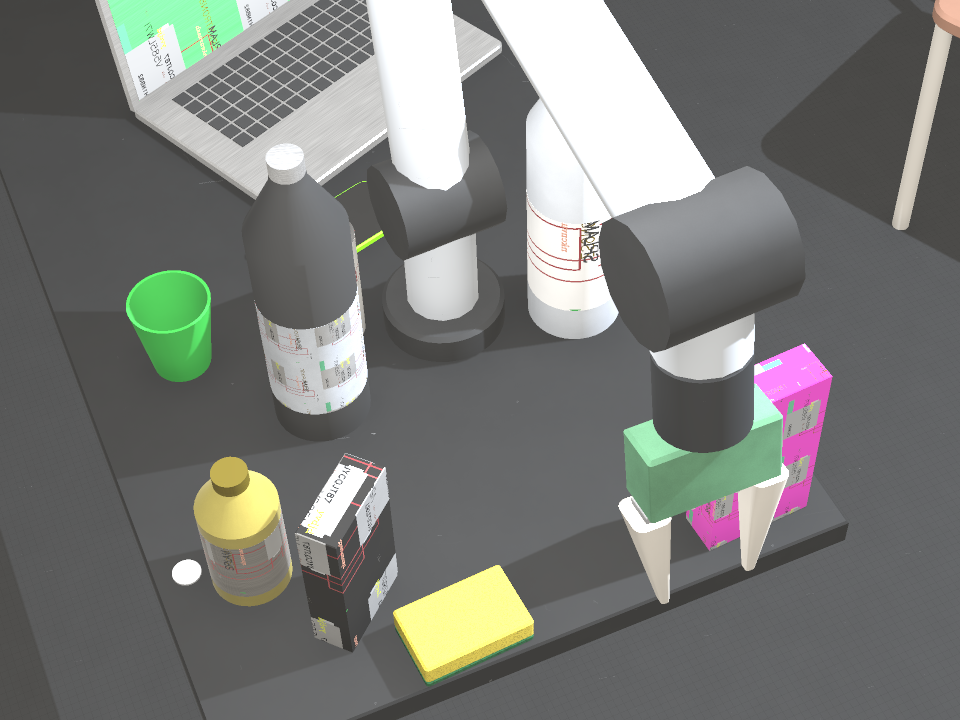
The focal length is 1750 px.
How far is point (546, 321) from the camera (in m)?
1.645
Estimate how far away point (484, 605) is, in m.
1.434
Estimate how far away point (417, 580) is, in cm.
148.3
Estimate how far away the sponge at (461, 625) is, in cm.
143.7
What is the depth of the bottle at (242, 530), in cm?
140.0
